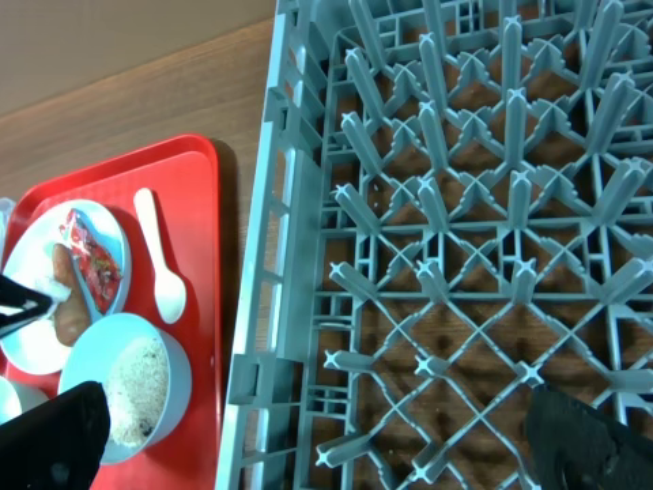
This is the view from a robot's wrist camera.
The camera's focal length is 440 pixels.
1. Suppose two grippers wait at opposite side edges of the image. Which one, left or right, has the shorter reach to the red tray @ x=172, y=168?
Left.
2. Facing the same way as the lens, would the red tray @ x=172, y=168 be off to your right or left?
Left.
